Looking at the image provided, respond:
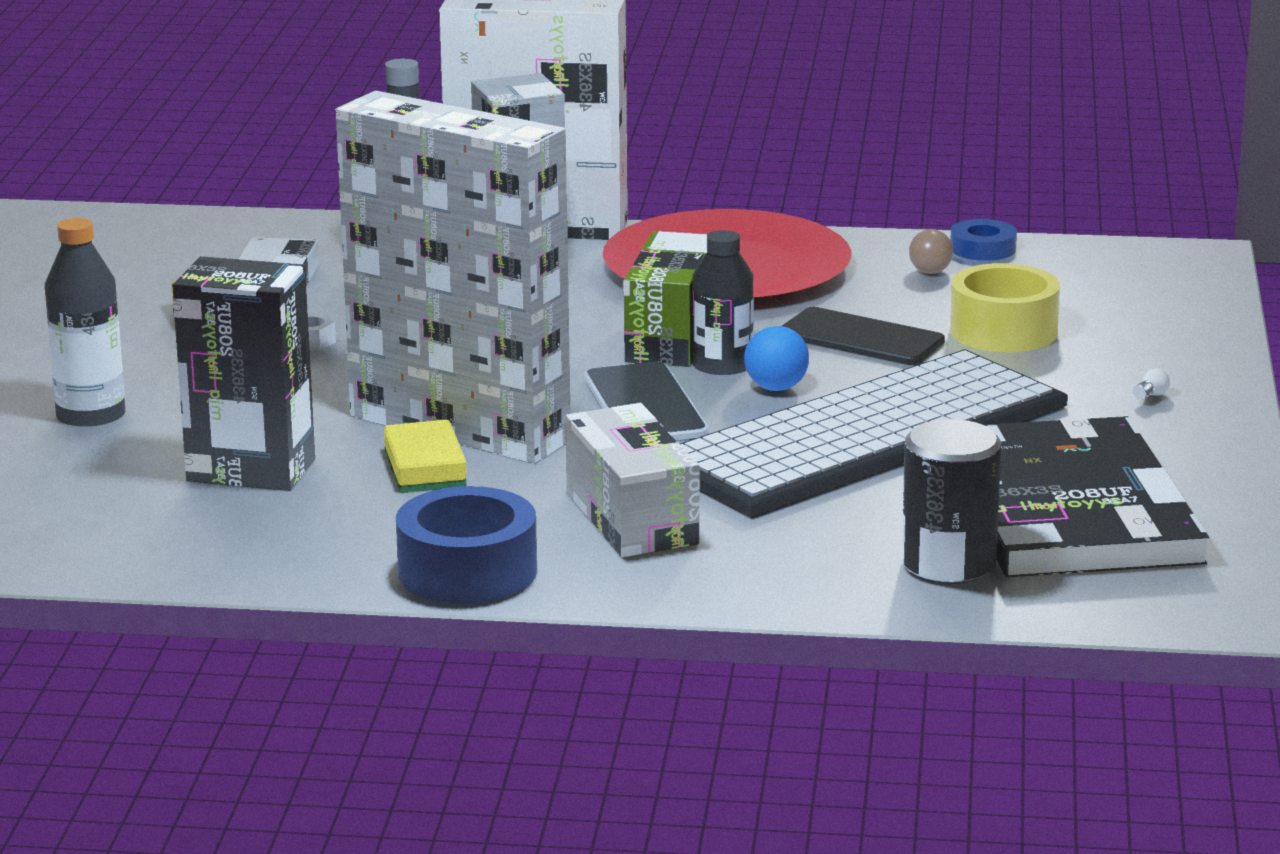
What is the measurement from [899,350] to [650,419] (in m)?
0.372

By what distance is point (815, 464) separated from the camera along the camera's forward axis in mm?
2646

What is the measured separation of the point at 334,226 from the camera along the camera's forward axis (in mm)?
3215

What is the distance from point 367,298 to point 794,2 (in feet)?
12.447

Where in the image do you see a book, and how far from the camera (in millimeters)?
(1088,501), 2562 millimeters

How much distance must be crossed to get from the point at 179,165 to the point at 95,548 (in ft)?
10.037

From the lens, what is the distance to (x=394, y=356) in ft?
8.963

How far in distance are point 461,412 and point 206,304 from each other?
0.249 meters

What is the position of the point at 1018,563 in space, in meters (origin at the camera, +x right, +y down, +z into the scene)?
(0.294, 0.106, 2.492)

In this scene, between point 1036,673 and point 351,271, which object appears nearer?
point 1036,673

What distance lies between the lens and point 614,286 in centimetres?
306.0

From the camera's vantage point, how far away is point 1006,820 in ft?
11.602

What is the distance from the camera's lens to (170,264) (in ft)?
10.242

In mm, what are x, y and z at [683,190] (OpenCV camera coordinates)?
(73, -398, 5405)

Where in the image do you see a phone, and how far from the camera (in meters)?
(865,335), 2.923 meters

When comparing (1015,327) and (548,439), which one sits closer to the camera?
(548,439)

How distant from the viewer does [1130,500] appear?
2.564m

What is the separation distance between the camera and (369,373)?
275.4 centimetres

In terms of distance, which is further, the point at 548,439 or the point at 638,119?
the point at 638,119
